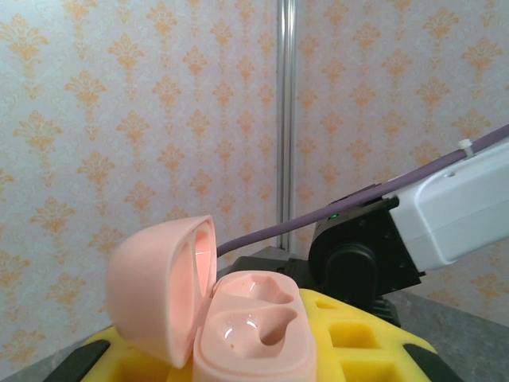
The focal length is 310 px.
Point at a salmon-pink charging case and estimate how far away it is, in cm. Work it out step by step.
Pixel: (244, 329)
Endpoints: (106, 298), (300, 298)
Apparent span = 300 - 106 = 194 px
Physical span: about 4.0 cm
Depth = focal length * physical span / apparent span = 310 * 4.0 / 194 = 6.4 cm
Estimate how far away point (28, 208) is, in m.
0.442
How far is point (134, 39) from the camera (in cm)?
51.6
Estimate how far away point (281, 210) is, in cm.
88.1
